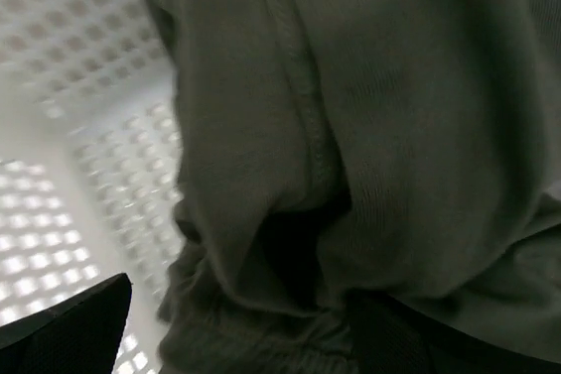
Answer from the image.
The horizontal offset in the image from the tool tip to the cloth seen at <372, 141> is 33 millimeters right.
